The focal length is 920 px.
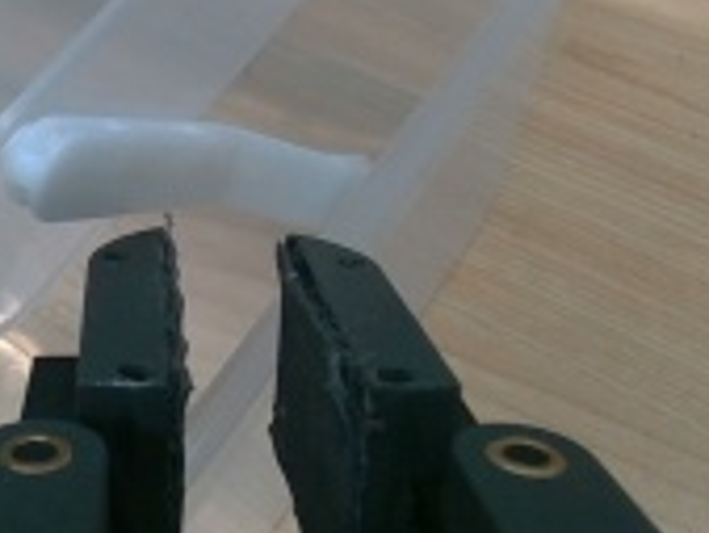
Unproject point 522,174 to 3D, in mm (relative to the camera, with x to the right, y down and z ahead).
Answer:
(42, -24, 254)

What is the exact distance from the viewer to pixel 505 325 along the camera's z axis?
230mm

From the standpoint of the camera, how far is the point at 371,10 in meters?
0.282

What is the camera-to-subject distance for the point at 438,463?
0.079 metres

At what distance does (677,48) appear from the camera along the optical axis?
27.8 cm

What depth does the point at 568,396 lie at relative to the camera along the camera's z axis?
221 millimetres

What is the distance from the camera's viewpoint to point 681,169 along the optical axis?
0.839 ft

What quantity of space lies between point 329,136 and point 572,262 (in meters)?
0.070

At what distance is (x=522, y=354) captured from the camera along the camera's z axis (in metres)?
0.226

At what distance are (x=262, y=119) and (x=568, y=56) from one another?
0.289 feet

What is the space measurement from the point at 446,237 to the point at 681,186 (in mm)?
67

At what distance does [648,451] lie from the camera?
216mm

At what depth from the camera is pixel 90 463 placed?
68 millimetres

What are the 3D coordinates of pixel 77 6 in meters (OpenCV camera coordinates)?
(-0.088, -0.084, 0.279)

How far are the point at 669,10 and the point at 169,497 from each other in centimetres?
25.0

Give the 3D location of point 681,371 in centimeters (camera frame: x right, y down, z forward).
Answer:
(7.1, 2.3, 22.6)

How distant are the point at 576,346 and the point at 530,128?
0.065 m
